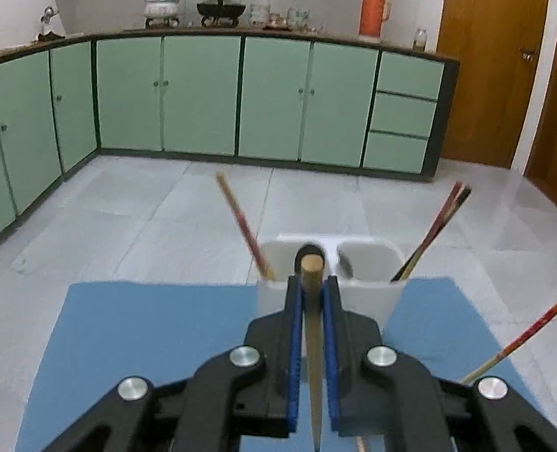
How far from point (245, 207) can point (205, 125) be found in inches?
25.69

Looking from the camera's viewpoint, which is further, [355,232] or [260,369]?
[355,232]

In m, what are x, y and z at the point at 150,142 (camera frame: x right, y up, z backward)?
(-0.801, 0.508, -2.093)

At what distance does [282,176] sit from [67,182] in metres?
1.267

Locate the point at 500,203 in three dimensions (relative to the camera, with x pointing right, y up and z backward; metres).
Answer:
(1.395, 0.122, -1.952)

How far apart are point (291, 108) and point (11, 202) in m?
1.541

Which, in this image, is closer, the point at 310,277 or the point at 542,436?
the point at 542,436

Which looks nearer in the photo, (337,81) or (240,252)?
(240,252)

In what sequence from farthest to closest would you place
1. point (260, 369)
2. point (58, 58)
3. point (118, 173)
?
point (118, 173) > point (58, 58) > point (260, 369)

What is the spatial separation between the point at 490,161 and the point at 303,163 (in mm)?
1656

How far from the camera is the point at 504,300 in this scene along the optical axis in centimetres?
120.7

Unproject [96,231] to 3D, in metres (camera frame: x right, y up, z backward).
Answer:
(-0.802, -0.034, -1.437)

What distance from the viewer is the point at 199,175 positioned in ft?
6.459

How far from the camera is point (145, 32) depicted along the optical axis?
173.0cm

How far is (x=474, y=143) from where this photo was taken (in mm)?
2472

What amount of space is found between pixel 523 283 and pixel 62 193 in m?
2.305

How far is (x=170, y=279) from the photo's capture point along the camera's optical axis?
1241 mm

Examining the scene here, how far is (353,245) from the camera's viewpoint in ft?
1.263

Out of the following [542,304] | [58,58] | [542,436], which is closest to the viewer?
[542,436]

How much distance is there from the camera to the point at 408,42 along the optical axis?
6.970 ft

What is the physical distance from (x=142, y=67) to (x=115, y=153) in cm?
60.8

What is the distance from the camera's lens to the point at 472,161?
8.384 ft

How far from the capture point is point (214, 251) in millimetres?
1401
